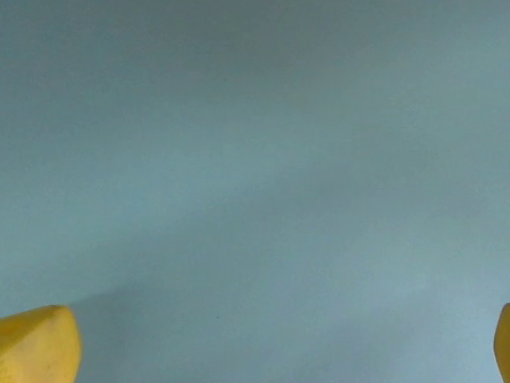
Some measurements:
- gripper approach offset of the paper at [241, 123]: 4.3cm.
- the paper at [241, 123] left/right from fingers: Left 1.2cm.
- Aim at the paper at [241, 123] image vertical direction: Up.
